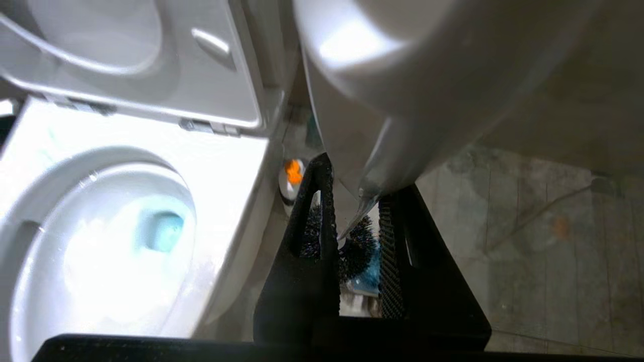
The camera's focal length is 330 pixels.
Relative to the camera, is point (x=141, y=221) farther off than point (x=596, y=109)? Yes or no?
=> No
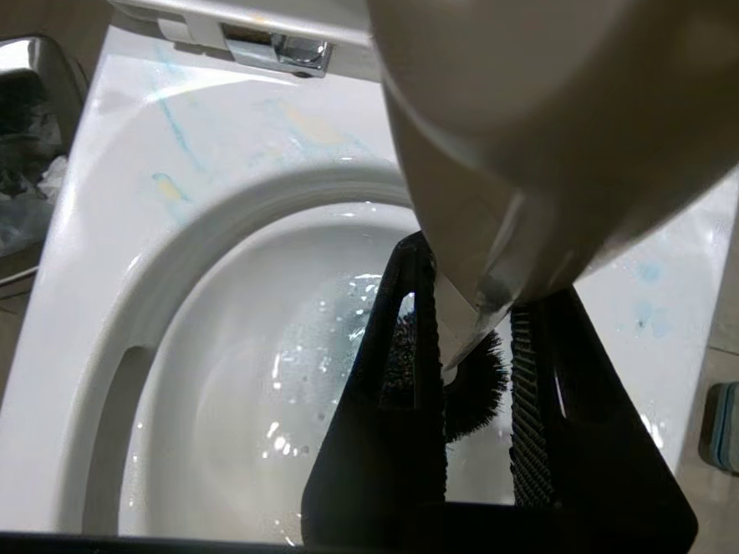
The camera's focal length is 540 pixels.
Relative to the camera, is point (x=308, y=195) farther off than point (x=22, y=155)? Yes or no?
=> No
